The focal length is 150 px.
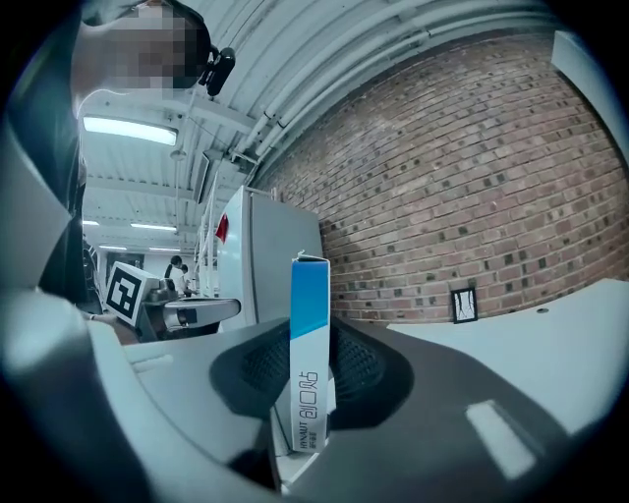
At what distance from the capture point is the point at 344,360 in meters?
0.079

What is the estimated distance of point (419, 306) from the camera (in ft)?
2.027

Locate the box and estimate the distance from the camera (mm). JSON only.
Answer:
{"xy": [309, 334], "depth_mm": 85}

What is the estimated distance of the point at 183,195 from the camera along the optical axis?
216.3cm

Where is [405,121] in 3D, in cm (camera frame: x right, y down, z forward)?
(56.5, -77.5, 67.1)

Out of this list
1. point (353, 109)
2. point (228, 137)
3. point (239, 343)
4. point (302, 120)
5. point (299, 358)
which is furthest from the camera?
point (228, 137)

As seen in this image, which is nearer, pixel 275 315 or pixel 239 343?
pixel 239 343

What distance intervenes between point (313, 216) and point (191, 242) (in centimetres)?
478.6

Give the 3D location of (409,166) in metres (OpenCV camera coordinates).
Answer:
(0.524, -0.438, 0.680)

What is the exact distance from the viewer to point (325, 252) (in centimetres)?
107.1

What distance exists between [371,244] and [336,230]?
0.276 metres

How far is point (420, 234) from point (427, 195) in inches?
7.89

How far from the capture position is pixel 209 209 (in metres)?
1.354

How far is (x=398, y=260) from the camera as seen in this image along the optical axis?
71.7 cm

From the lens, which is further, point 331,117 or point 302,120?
point 302,120

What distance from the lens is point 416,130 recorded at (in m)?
0.632

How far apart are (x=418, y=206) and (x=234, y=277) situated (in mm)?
964

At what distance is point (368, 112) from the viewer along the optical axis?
85.1cm
